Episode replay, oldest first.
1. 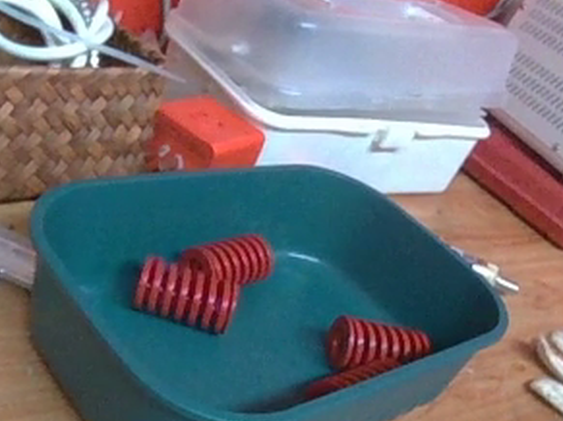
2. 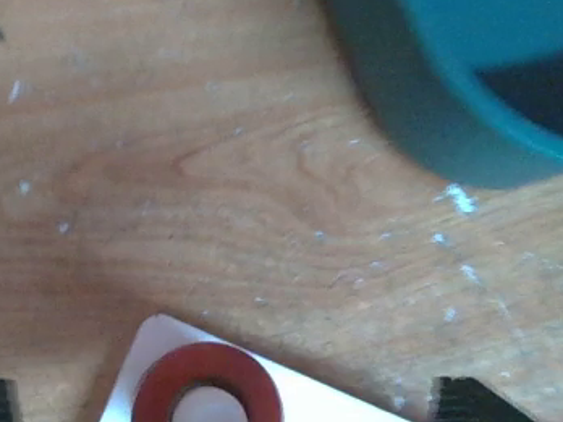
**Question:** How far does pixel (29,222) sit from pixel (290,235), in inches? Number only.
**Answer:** 3.2

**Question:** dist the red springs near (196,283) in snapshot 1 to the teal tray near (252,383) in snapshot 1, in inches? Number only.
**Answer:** 2.3

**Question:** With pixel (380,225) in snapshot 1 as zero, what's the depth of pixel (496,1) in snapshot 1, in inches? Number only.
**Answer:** 15.1

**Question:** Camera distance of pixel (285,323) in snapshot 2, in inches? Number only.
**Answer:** 7.7

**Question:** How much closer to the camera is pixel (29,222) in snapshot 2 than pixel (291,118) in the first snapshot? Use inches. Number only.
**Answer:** 13.1

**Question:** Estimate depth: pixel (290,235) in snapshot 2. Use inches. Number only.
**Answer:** 8.0

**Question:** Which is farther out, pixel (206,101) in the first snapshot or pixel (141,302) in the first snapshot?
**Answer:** pixel (206,101) in the first snapshot

